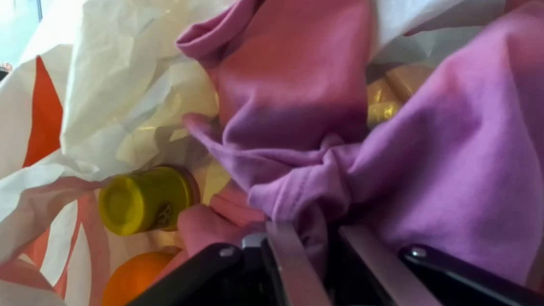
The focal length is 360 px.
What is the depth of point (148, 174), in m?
0.231
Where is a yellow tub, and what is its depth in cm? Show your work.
Pixel: (148, 200)
Edges: (99, 213), (199, 190)
Size in pixels = √((199 − 99)² + (213 − 190)²) = 103 px
Actual size ≈ 6.9 cm
Distance from the camera = focal length × actual size ÷ size in pixels = 360 × 6.9 ÷ 103 = 24.1 cm
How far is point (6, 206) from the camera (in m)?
0.178
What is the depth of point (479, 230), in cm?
11.0
